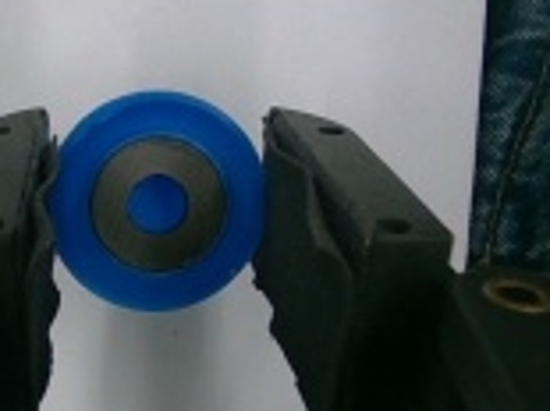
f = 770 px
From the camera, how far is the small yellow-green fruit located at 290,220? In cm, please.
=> Not visible
Camera-to-blue wheel located at 157,203 range? In cm, please.
=> 9.2 cm
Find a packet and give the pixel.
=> No packet in this image
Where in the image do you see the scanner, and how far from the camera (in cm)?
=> No scanner in view
